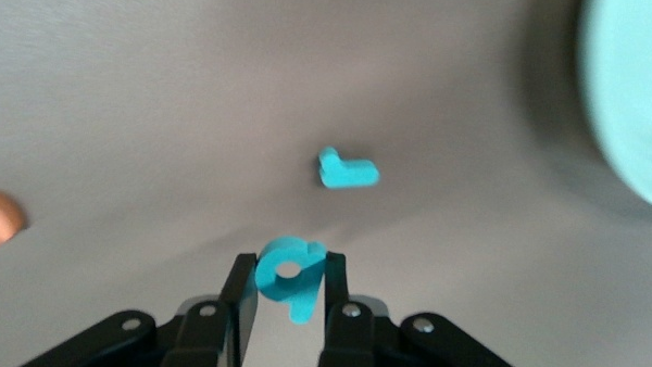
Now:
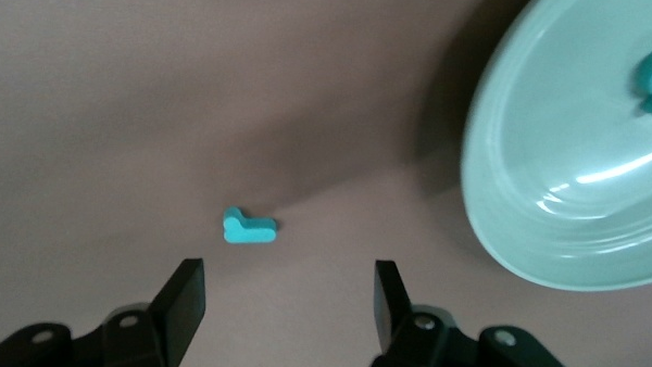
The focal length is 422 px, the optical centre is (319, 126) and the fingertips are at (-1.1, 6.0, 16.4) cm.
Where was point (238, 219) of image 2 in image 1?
[336, 158]
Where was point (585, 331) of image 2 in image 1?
out of view
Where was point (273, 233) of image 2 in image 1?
[375, 173]
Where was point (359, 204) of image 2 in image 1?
[462, 135]
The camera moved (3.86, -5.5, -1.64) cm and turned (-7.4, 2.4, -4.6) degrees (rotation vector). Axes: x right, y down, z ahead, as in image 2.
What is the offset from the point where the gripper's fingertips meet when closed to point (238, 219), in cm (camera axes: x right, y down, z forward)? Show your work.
Match in image 1: (336, 158)
Lens distortion: small
Without the rotation = (336, 158) rotated by (7.4, -2.4, 4.6) degrees = (318, 104)
Disparity in y = 104 - 219 = -115 px
Pixels from centre = 104 - 126 = -22 px
Depth = (focal length * move down - pixels from centre * move ahead) / disparity = (422 * (-5.5) - (-22) * (-1.64)) / (-115) = (-2321 - 36.08) / (-115) = -2357.08 / (-115) = 20.5 cm
Right of the camera = (x - centre x) * depth / focal length = (238 - 319) * 20.5 / 422 = -3.9 cm
Down from the camera = (y - centre y) * depth / focal length = (219 - 126) * 20.5 / 422 = 4.5 cm
From the fingertips = (right, down, depth) - fingertips = (-3.9, 4.5, 20.5) - (-1.1, 6.0, 16.4) = (-2.8, -1.5, 4.1) cm
Between the fingers? no
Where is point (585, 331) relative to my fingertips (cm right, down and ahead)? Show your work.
Match in image 1: out of view, so can't triangulate
Estimated depth ≈ 28.5 cm
Right of the camera ≈ 18.2 cm
Down from the camera ≈ 14.1 cm
From the fingertips = (right, down, depth) - fingertips = (18.2, 14.1, 28.5) - (-1.1, 6.0, 16.4) = (19.3, 8.1, 12.1) cm
Between the fingers? no
